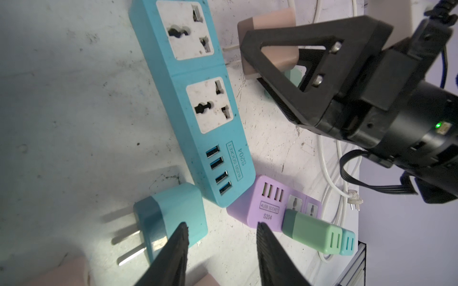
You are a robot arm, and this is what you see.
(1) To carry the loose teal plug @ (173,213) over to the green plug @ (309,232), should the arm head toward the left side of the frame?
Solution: no
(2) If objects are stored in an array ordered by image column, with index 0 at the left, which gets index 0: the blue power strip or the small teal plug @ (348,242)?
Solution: the blue power strip
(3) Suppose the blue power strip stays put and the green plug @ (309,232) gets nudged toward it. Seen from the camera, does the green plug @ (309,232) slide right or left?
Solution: left
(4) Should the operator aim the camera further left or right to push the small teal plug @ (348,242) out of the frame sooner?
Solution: left
